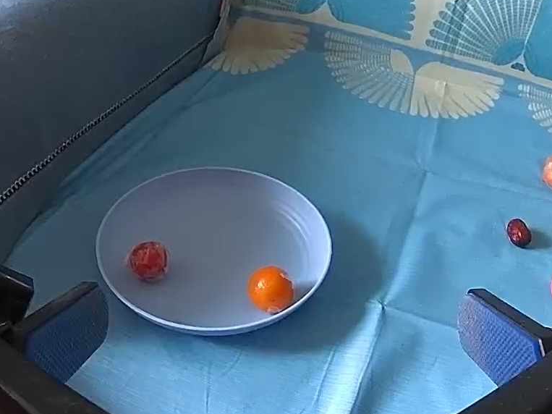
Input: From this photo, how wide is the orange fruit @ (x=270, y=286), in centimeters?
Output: 3.4 centimetres
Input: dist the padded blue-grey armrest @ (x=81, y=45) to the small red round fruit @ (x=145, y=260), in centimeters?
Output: 26.1 centimetres
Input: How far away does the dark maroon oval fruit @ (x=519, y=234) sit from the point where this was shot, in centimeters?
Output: 49.2 centimetres
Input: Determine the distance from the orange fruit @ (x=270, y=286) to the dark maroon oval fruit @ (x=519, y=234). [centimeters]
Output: 25.6 centimetres
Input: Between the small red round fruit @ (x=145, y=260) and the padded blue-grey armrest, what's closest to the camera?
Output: the small red round fruit
